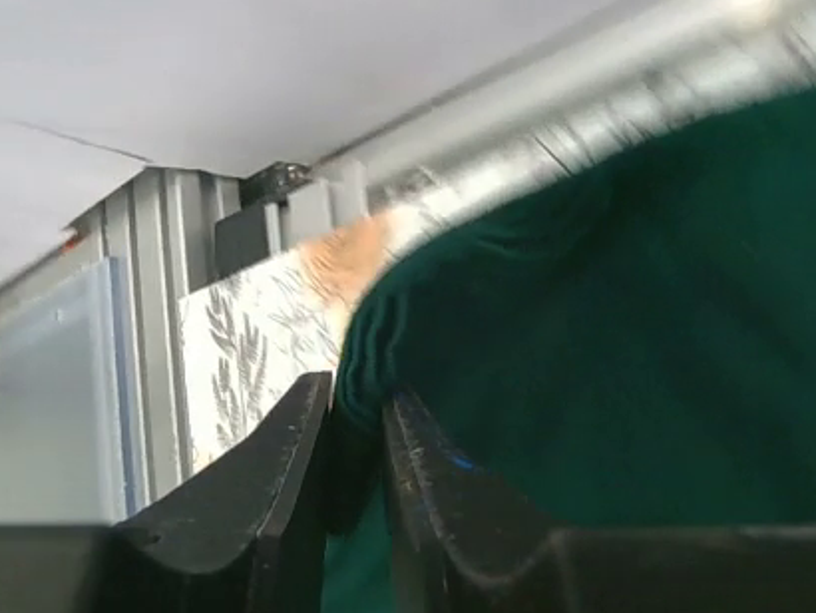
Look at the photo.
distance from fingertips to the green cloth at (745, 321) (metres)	0.079
